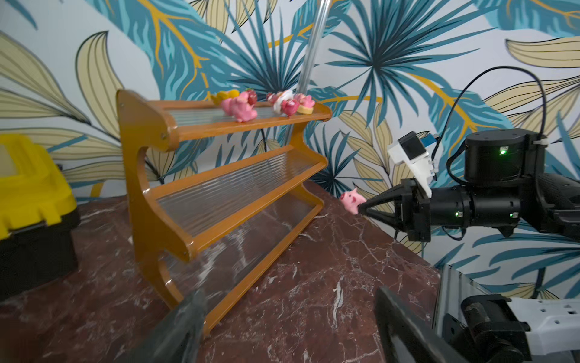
Input: Under 0.6 m from my fingertips to the piglet @ (351, 198)? (yes/no)
Output: yes
